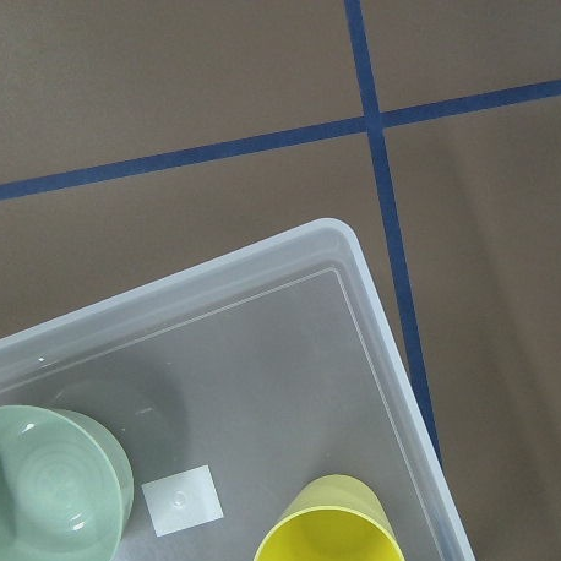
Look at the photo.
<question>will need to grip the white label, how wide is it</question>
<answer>4.5 centimeters.</answer>
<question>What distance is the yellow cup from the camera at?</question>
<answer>35.1 centimeters.</answer>
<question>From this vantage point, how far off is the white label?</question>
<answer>36.3 centimeters.</answer>
